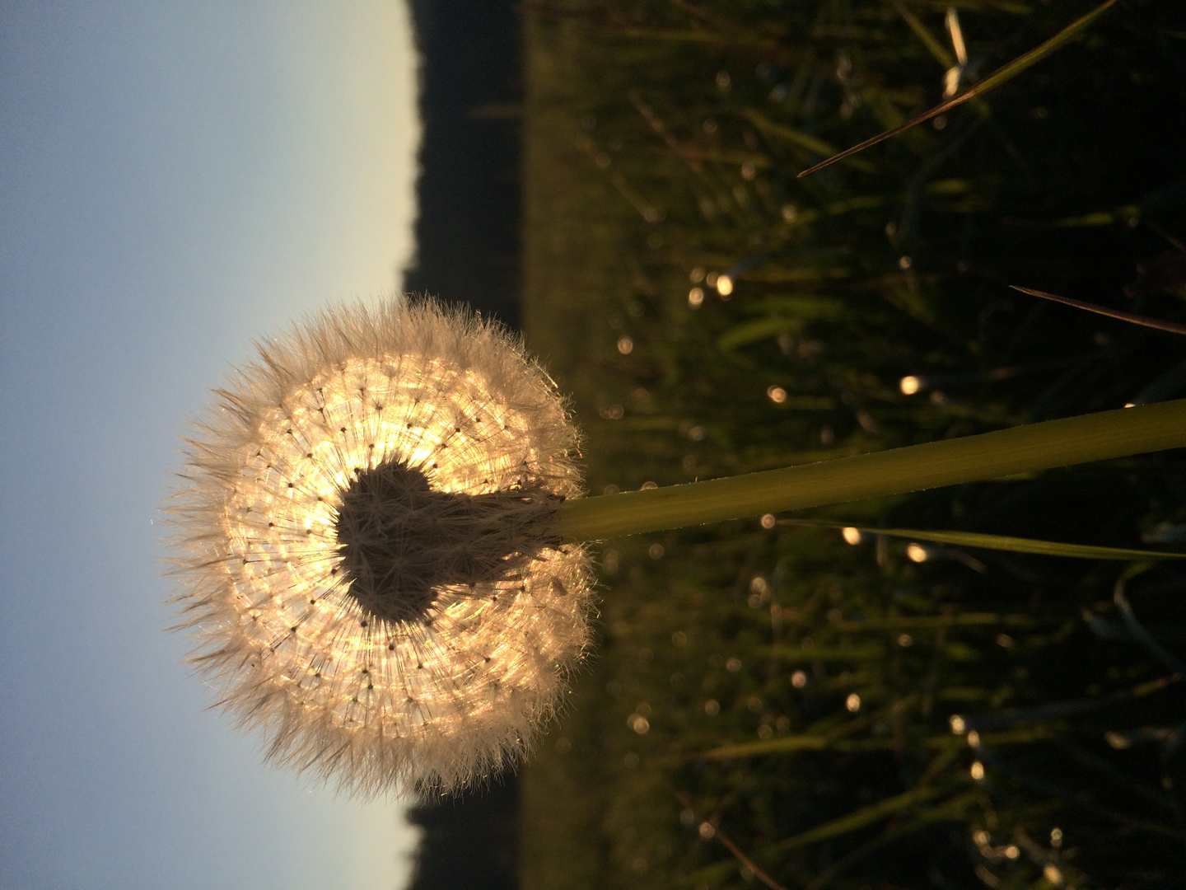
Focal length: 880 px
<question>What's the length of the vector from the dark dandelion center at (x=431, y=539) to the dandelion seed at (x=383, y=550), in mm?</question>
<answer>5 mm</answer>
<question>Range to the dark dandelion center at (x=431, y=539), in mm?</question>
<answer>80 mm</answer>
<question>If you stretched a string from pixel (x=1114, y=346) straight to pixel (x=275, y=611), how long would it be, in mm?</question>
<answer>101 mm</answer>
